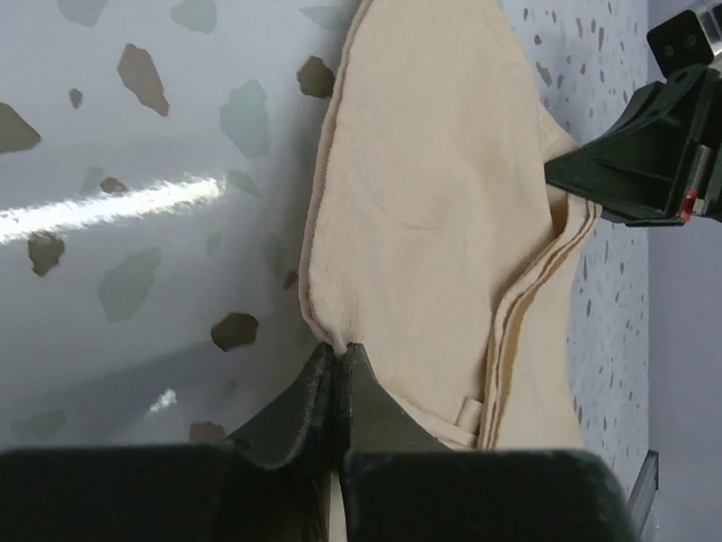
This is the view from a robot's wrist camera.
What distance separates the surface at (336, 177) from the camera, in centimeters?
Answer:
17.7 cm
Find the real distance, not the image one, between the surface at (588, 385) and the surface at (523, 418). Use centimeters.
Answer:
22.3 cm
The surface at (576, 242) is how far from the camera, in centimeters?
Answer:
30.8 cm
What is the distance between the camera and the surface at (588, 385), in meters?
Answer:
0.477 m
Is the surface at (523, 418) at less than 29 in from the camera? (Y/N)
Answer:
Y
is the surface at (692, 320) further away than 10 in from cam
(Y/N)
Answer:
Y
